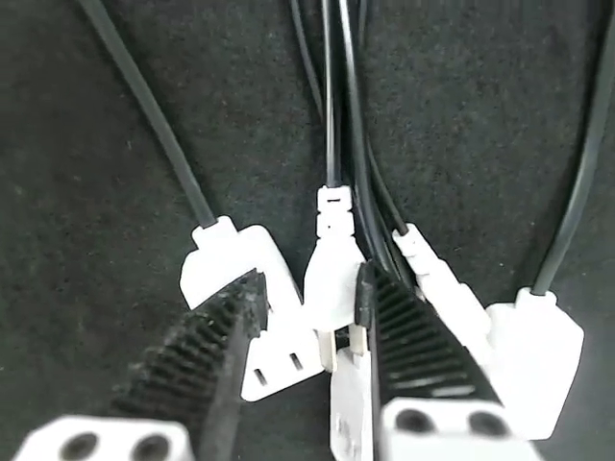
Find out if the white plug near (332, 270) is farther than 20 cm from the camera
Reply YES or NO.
NO.

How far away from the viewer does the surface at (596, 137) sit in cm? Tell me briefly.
Around 13.2 cm.

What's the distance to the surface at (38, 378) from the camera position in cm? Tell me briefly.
About 14.9 cm from the camera.

